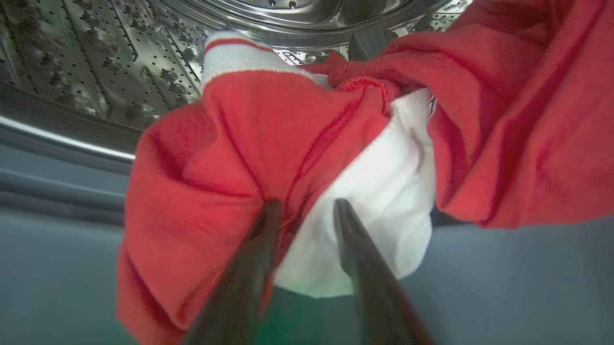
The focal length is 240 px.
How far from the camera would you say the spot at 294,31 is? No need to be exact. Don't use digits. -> three hundred two millimetres
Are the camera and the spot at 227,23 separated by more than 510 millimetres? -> no
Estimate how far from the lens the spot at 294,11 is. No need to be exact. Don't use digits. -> two hundred eighty-five millimetres
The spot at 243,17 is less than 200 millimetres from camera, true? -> no
